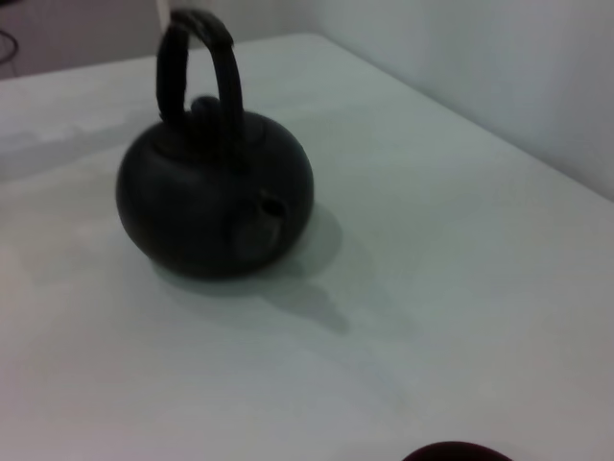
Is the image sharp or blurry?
Somewhat blurry

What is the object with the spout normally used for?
Heating or pouring hot drinks

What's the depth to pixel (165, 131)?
36.4 cm

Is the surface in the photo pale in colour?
Yes, the surface is a pale, whitish colour.

